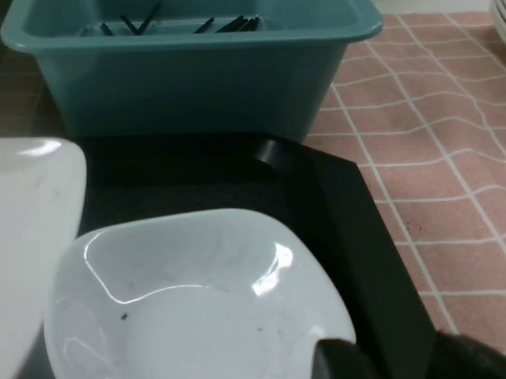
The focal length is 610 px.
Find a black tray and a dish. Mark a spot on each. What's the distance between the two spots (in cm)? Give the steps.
Black tray: at (162, 174), depth: about 40.5 cm
Dish: at (195, 307), depth: about 30.9 cm
Gap across the image: about 7.8 cm
Depth gap = 40.5 - 30.9 = 9.6 cm
Straight-line distance = sqrt(gap across the image^2 + depth gap^2) = sqrt(7.8^2 + 9.6^2) = 12.4 cm
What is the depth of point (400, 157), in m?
0.410
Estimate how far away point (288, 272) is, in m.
0.294
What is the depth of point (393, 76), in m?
0.504
